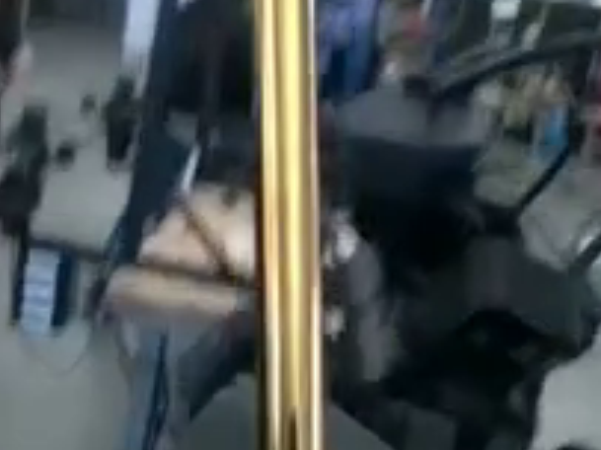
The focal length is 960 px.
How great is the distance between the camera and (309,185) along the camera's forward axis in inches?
3.51

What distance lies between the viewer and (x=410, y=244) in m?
0.424

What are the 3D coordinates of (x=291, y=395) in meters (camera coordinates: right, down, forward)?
(-0.001, 0.015, 0.086)

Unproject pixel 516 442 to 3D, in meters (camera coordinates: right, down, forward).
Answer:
(0.082, 0.085, 0.380)

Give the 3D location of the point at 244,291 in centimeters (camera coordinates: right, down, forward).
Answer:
(-12.8, 14.5, 207.7)

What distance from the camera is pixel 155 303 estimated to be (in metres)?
1.943

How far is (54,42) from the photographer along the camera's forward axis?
428.3cm

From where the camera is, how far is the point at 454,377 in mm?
389

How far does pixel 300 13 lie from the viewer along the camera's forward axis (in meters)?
0.093

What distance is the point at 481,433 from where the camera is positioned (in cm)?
37.8

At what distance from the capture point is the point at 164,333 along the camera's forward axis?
196.2 centimetres

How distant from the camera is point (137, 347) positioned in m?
2.002
